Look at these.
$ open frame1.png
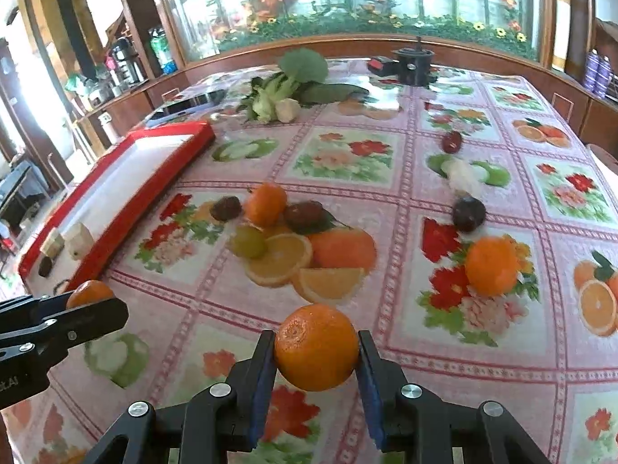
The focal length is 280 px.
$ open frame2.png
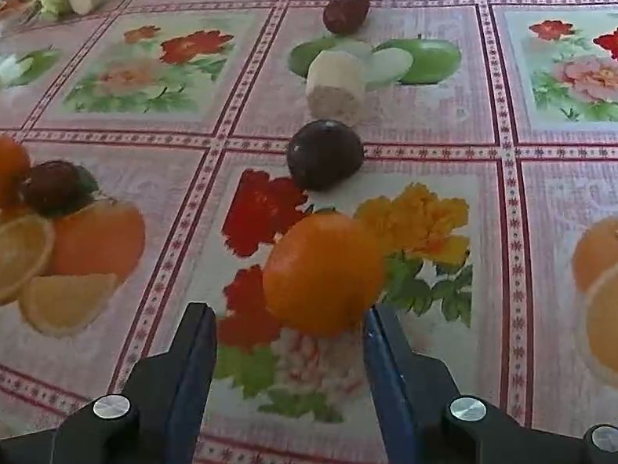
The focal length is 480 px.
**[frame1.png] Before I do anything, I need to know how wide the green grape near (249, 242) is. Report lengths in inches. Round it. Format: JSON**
{"value_in": 1}

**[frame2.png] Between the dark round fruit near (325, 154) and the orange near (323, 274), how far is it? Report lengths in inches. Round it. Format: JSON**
{"value_in": 2}

